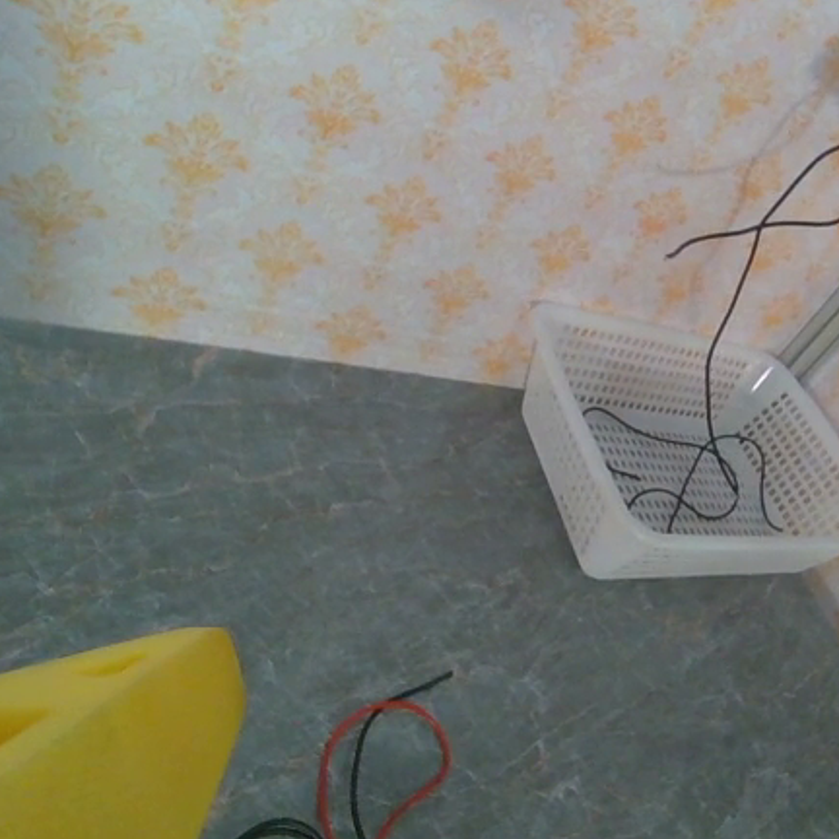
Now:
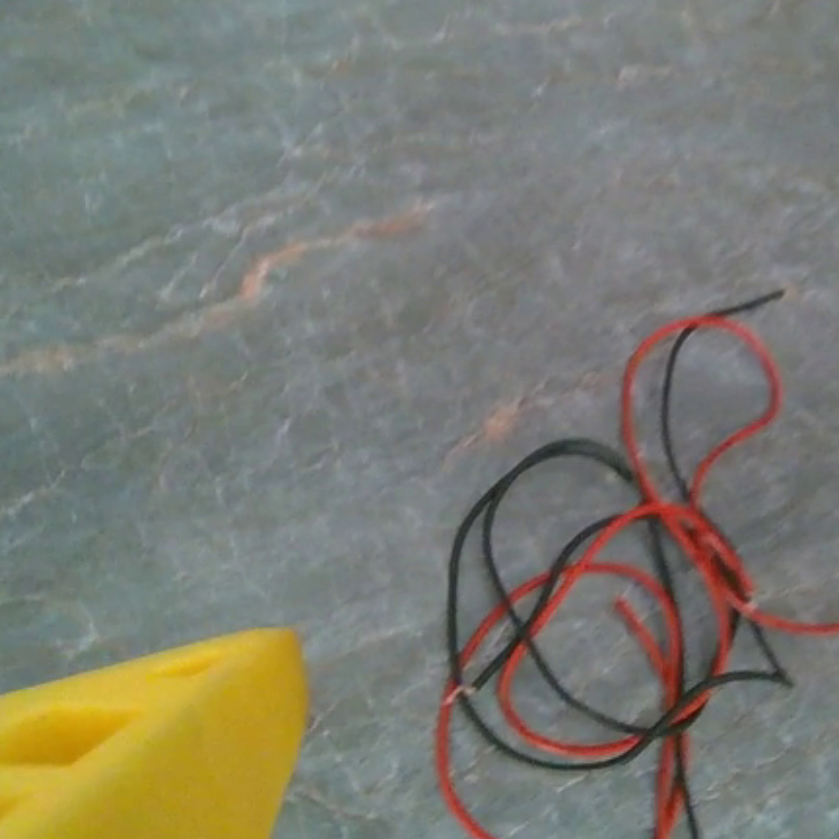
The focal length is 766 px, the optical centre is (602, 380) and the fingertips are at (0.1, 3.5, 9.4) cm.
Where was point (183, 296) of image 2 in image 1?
out of view
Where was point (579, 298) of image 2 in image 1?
[288, 694]
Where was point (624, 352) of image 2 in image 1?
[323, 737]
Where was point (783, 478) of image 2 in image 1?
[451, 830]
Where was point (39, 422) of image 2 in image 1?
out of view
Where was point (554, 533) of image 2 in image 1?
out of view
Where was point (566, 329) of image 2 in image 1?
[275, 722]
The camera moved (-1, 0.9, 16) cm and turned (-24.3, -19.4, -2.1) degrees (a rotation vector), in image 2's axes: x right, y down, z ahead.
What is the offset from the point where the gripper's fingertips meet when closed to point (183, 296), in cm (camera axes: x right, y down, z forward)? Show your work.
In image 1: out of view, so can't triangulate
Depth ≈ 29.5 cm
Right of the camera ≈ -16.3 cm
Down from the camera ≈ -3.3 cm
From the fingertips = (right, down, depth) − fingertips = (-16.3, -3.3, 29.5) − (0.1, 3.5, 9.4) = (-16.4, -6.8, 20.1) cm
If I closed now, would that point be between the fingertips? no
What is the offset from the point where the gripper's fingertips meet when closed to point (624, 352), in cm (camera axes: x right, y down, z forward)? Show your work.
In image 1: (323, 737)
Lens distortion: small, but the parallax is too slight for a reliable depth
Depth ≈ 34.1 cm
Right of the camera = (x − centre x) × depth ÷ focal length = (624 − 602) × 34.1 ÷ 766 = 1.0 cm
Down from the camera = (y − centre y) × depth ÷ focal length = (352 − 380) × 34.1 ÷ 766 = -1.2 cm
From the fingertips = (right, down, depth) − fingertips = (1.0, -1.2, 34.1) − (0.1, 3.5, 9.4) = (0.9, -4.7, 24.7) cm
If I closed now, would that point be between the fingertips? no
